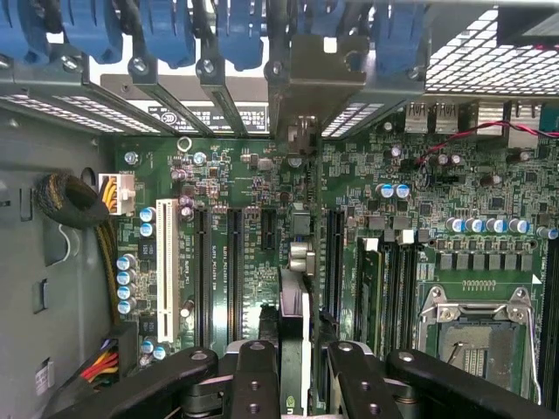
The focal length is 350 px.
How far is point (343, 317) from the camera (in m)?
0.219
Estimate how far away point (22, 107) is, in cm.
13.1
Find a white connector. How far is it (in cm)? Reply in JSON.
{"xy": [123, 194], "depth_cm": 19.3}
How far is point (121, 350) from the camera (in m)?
0.197
